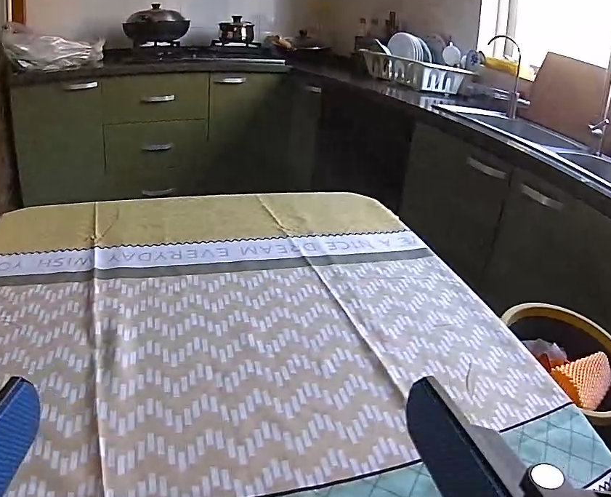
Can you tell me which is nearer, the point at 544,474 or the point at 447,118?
the point at 544,474

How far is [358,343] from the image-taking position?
0.41m

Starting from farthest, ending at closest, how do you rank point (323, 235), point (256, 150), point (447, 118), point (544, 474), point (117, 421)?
point (256, 150) > point (447, 118) > point (323, 235) > point (117, 421) > point (544, 474)

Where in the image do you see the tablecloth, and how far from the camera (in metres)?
(226, 364), 0.363 metres

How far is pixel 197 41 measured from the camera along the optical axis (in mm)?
2207

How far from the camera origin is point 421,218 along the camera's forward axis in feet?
4.34

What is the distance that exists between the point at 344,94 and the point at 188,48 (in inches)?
35.43

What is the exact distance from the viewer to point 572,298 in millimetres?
847

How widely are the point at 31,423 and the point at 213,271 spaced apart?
398 millimetres

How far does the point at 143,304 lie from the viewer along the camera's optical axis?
1.364 feet

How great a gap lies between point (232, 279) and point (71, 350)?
0.624 feet

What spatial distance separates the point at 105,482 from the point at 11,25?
191.5 centimetres

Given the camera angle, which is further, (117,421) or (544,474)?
(117,421)

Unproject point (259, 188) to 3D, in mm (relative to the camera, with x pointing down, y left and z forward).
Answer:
(-298, 225, 2219)

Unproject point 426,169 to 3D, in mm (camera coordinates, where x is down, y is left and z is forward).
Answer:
(-229, -361, 1277)

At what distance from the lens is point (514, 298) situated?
3.314 feet

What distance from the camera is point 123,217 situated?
0.58m

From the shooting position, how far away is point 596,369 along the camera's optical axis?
1.618 feet
